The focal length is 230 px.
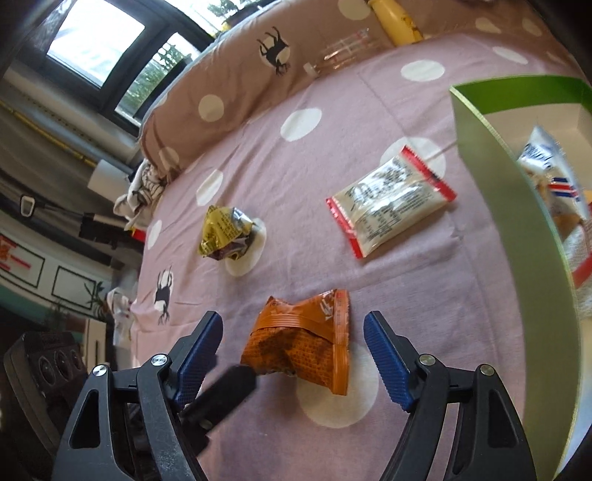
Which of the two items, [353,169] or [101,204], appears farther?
[101,204]

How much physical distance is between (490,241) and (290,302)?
0.184 m

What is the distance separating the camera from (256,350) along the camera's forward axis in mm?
149

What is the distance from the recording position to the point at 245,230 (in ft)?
0.853

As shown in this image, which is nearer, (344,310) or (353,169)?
(344,310)

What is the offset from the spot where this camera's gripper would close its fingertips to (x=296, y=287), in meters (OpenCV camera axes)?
(0.001, -0.004, 0.084)

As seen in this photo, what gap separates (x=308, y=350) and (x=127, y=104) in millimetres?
1559

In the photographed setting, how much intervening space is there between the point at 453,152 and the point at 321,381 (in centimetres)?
22.7

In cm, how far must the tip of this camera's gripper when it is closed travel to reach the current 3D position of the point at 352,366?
7.0

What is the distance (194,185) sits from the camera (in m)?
0.439

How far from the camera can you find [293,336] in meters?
0.146

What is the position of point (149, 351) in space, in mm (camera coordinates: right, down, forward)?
(-260, 177, 323)

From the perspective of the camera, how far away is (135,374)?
0.066 meters

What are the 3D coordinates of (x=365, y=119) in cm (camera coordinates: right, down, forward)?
(8.9, -16.8, 24.2)

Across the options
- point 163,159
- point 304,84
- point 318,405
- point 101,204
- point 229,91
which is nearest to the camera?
point 318,405

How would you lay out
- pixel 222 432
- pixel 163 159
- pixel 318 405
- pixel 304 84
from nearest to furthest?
1. pixel 318 405
2. pixel 222 432
3. pixel 304 84
4. pixel 163 159

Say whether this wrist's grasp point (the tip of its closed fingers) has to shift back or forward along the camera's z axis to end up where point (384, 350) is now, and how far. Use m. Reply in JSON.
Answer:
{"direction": "back", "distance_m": 0.038}

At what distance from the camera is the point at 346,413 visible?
0.458ft

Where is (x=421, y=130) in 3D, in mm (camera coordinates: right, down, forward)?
(136, -131, 190)

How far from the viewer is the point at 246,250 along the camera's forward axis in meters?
0.277

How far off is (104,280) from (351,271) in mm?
2636

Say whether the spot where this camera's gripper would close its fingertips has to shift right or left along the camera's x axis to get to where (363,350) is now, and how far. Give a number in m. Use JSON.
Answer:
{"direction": "right", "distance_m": 0.051}

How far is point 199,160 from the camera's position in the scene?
494mm

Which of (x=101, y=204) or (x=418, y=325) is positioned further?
(x=101, y=204)

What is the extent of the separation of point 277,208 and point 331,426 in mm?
235

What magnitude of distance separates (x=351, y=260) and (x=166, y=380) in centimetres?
16.3

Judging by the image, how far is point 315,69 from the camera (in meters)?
0.360
